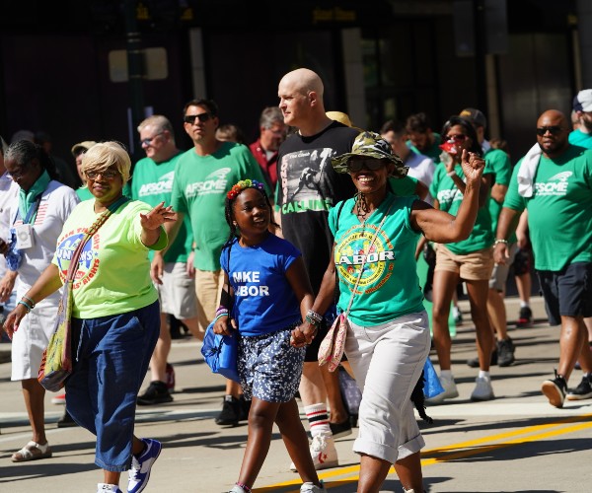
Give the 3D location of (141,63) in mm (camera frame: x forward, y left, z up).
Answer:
(31641, 1665, 1973)

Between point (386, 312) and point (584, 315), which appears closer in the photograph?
point (386, 312)

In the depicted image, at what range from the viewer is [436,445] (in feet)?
57.4

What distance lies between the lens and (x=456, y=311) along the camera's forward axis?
105 feet

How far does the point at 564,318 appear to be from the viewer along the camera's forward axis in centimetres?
2006

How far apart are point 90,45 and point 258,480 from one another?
2602cm

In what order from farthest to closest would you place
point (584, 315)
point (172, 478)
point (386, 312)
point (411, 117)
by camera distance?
1. point (411, 117)
2. point (584, 315)
3. point (172, 478)
4. point (386, 312)

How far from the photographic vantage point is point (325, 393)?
1691 cm

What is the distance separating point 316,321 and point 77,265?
4.28 ft

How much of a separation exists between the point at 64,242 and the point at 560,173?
5.82 meters

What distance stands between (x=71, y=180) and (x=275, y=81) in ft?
64.8

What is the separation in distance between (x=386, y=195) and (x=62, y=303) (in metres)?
1.84

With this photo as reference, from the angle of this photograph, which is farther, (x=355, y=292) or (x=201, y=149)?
(x=201, y=149)

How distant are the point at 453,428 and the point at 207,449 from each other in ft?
5.15

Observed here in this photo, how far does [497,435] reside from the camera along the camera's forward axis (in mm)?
17891

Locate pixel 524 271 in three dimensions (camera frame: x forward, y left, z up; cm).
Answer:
(3178, -247, -27)

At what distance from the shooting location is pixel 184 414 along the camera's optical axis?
70.9 feet

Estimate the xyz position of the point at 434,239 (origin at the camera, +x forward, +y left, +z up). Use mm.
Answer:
(13281, -627, 33)

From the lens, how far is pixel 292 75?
656 inches

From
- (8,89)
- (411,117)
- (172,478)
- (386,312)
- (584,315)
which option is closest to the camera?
(386,312)

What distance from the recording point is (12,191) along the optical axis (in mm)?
20219

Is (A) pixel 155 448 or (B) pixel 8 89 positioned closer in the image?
(A) pixel 155 448

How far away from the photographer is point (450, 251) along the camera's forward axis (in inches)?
854
